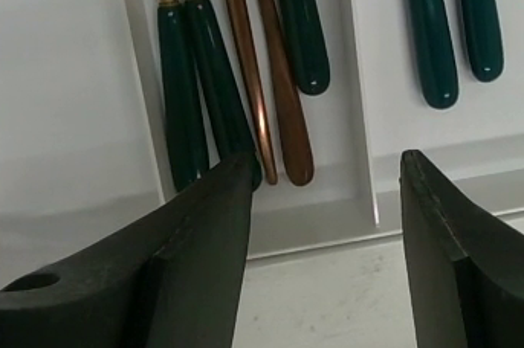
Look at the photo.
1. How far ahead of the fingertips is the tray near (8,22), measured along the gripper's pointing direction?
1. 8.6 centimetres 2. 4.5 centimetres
1
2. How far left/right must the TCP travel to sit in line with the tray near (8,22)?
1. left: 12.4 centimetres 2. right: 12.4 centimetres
1
